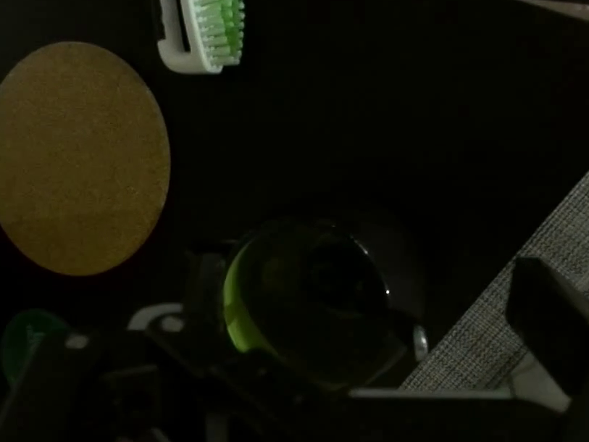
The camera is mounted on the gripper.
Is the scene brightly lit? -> No, the scene is very dark.
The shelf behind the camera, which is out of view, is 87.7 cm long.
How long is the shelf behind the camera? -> The shelf is 87.7 cm long.
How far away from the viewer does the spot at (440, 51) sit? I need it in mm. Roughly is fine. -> 321 mm
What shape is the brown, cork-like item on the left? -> It is round.
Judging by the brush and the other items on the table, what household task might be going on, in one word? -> Cleaning
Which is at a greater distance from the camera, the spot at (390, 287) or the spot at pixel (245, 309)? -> the spot at pixel (245, 309)
